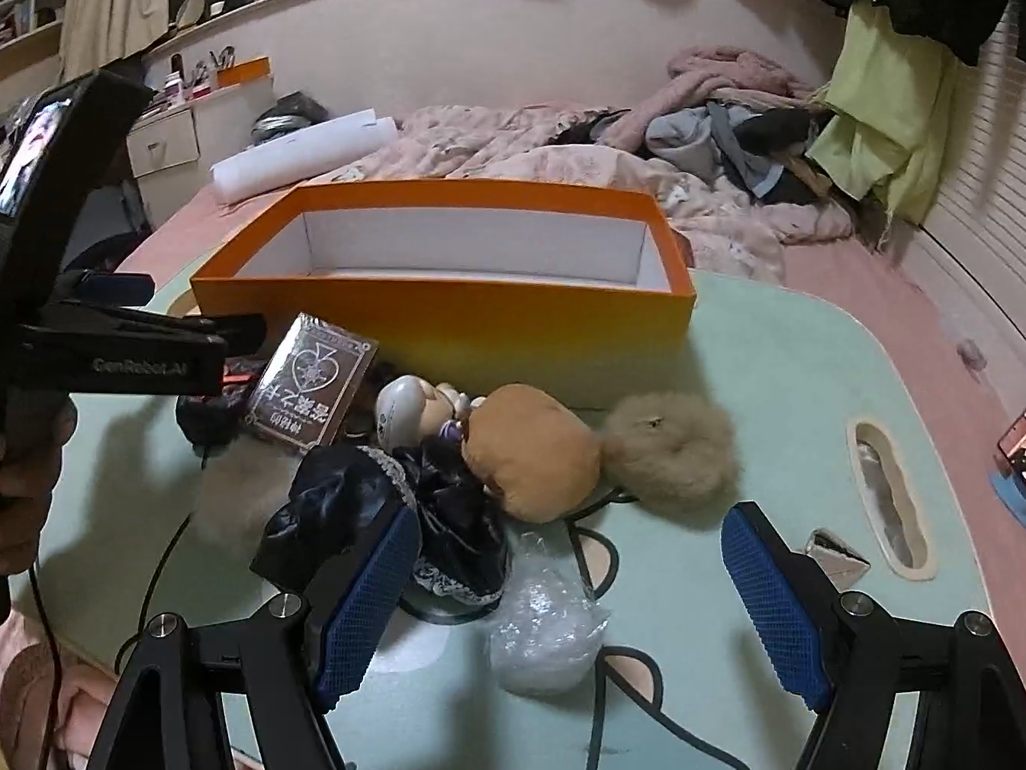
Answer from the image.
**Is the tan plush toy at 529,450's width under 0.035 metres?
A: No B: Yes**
A

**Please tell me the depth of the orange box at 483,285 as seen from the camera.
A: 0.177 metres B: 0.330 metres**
A

